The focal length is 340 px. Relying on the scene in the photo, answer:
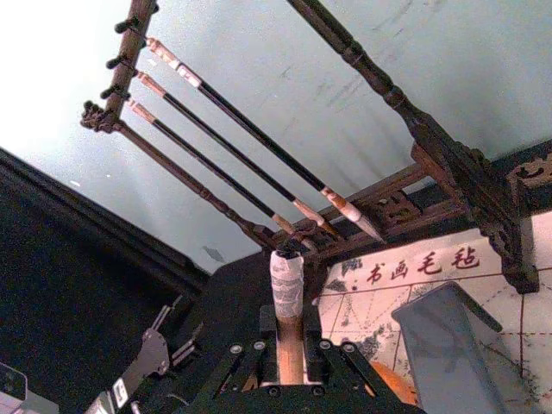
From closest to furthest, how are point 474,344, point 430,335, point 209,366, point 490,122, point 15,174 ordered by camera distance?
point 474,344, point 430,335, point 490,122, point 209,366, point 15,174

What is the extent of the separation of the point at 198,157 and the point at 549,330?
0.307 metres

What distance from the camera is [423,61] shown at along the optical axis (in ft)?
1.004

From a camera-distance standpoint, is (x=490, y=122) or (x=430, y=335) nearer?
(x=430, y=335)

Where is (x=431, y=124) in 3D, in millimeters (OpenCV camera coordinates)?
(106, -56, 228)

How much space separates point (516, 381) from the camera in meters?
0.201

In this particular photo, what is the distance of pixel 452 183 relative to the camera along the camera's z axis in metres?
0.232

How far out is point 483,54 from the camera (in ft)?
0.925

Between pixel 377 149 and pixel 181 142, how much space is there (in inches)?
8.99

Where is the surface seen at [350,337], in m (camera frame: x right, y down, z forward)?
(0.081, 0.138, 0.358)

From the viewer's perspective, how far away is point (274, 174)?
521 mm

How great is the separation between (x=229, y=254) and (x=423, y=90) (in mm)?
632

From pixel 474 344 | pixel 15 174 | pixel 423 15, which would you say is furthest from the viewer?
pixel 15 174

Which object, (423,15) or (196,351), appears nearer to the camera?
(423,15)

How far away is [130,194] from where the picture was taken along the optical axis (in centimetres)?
81.2

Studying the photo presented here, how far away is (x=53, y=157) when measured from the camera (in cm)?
81.5

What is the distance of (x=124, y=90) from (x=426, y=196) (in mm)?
348

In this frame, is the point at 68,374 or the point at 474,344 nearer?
the point at 474,344

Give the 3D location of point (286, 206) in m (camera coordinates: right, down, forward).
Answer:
(0.022, -0.001, 0.573)

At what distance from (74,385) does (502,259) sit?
955 millimetres

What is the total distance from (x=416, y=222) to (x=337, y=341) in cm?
16.1

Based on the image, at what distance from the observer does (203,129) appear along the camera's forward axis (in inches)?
12.01

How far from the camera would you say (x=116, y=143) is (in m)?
0.650
